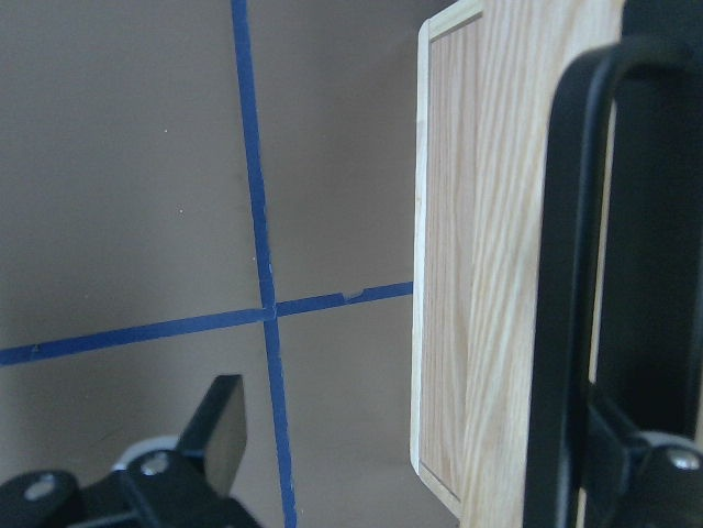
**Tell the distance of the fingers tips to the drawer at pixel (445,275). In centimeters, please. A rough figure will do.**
~20 cm.

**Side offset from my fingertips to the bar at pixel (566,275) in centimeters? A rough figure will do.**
Right by 4 cm.

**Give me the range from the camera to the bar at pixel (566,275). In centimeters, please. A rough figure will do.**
~12 cm.

